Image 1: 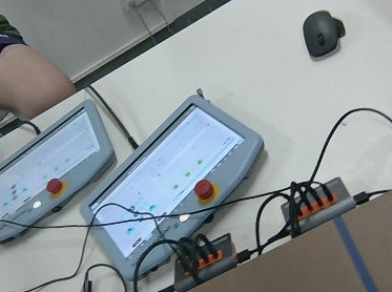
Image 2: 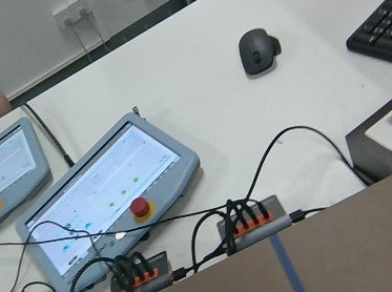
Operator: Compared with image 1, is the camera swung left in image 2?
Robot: no
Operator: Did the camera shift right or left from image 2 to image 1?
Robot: left
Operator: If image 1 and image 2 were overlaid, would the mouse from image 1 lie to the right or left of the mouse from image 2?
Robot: right
